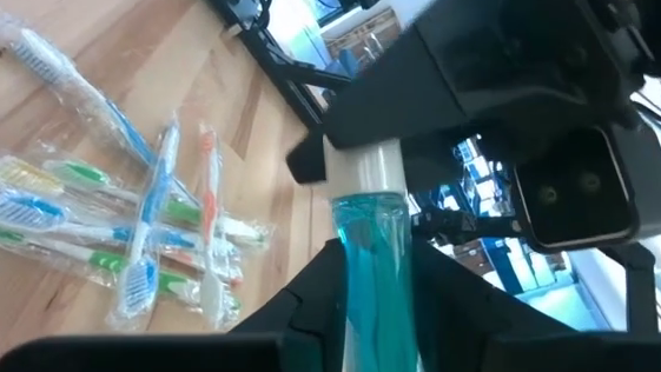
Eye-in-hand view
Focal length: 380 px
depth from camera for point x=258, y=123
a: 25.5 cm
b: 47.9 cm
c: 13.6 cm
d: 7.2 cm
b
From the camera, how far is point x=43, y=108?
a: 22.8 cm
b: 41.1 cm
a
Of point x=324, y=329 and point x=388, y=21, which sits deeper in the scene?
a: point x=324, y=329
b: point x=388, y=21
b
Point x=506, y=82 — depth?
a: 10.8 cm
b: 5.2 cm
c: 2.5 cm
a
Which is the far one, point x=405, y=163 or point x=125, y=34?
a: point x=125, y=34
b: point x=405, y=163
a
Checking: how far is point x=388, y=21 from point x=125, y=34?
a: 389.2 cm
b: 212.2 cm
a
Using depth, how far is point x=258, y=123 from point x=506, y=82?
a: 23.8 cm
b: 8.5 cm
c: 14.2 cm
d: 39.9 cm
d
